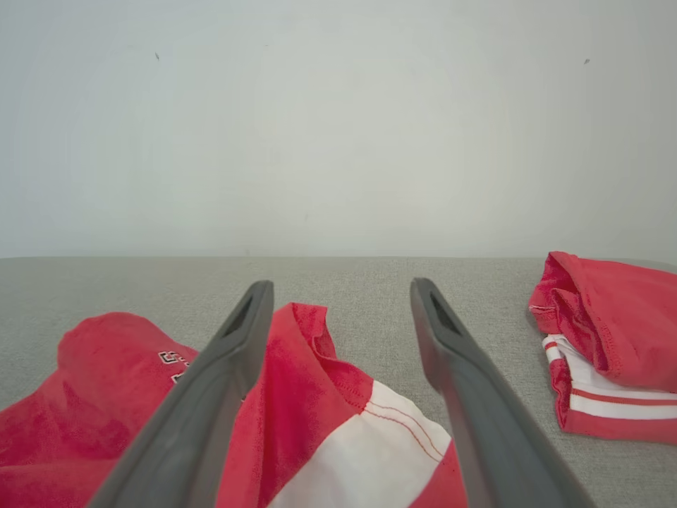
d(the surface at <0, 130>, the folded garment near <671, 339>) (meters) ... 0.93
the folded garment near <671, 339> camera range (meters) ... 0.19
extra camera distance the surface at <269, 224> compared to the surface at <438, 364> (meters) ... 0.51
the surface at <0, 130>/the surface at <185, 490> closer to camera ... surface at <185, 490>
excess range of the surface at <364, 185> relative to the surface at <345, 39> (meters) ... 0.07
viewer distance to the surface at <615, 416> (meters) ... 0.18
